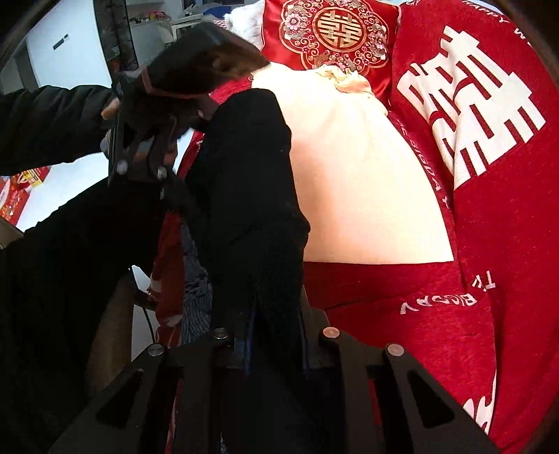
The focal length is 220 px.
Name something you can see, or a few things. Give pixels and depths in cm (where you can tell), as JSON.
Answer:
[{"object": "red blanket", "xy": [489, 209]}, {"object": "cream sheet", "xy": [367, 195], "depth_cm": 28.8}, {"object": "red cushion", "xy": [332, 35]}]

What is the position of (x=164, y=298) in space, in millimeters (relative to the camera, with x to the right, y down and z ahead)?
(-139, 77, 239)

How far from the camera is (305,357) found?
0.237 ft

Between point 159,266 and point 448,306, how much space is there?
0.422 meters

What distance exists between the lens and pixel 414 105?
1.175 ft

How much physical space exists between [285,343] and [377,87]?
25.16 inches

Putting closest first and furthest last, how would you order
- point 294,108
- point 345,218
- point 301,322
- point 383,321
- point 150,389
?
point 150,389, point 301,322, point 383,321, point 345,218, point 294,108

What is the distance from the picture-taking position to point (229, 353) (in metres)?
0.077

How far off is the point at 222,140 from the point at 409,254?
269mm

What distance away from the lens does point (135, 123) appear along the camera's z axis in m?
0.115

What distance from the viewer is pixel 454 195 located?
0.958ft

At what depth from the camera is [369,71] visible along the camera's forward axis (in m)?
0.400

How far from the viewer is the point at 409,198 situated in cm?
29.3

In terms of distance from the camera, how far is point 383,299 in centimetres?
23.5

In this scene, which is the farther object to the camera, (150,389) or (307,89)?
(307,89)

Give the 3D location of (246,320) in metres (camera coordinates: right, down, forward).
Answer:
(-0.013, 0.038, 0.092)

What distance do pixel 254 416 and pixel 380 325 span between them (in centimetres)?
20.3

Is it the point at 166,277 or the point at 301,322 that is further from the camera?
the point at 166,277
